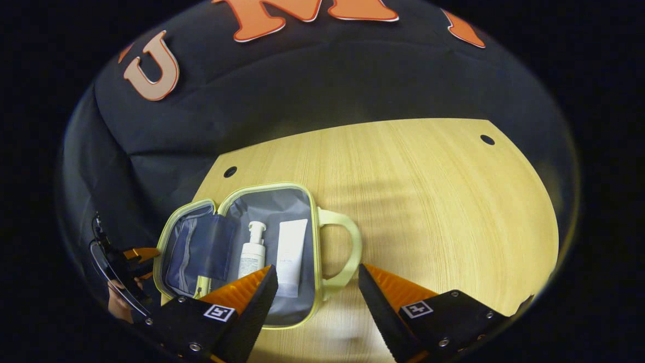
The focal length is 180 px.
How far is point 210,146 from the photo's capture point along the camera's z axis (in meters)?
0.58

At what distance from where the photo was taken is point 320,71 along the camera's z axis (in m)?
0.37

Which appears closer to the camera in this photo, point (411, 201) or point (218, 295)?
point (218, 295)

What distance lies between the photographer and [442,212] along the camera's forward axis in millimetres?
286

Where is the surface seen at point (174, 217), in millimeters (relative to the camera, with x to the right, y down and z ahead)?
(-381, 89, 343)

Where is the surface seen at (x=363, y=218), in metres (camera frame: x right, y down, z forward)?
(0.077, 0.075, 0.325)

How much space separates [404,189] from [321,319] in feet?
1.02

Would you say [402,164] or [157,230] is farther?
[157,230]

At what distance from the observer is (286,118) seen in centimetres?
51.6

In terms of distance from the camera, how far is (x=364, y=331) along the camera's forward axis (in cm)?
17.1

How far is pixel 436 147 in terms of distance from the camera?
406 mm

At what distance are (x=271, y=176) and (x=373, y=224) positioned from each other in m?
0.30

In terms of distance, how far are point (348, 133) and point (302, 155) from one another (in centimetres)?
15.3

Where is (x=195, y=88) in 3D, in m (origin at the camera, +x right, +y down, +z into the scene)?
(-0.350, -0.327, 0.360)

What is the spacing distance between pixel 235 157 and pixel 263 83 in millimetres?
325

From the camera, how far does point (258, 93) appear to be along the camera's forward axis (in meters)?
0.42

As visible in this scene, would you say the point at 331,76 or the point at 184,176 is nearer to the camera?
the point at 331,76

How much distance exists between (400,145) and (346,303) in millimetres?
423

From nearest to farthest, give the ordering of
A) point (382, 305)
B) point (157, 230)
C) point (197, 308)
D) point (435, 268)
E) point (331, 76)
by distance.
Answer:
point (197, 308), point (382, 305), point (435, 268), point (331, 76), point (157, 230)

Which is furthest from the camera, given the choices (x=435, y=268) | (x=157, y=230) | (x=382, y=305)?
(x=157, y=230)

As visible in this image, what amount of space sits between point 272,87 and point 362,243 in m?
0.47

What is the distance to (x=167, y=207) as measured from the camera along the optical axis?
553 millimetres

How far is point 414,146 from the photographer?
425 millimetres
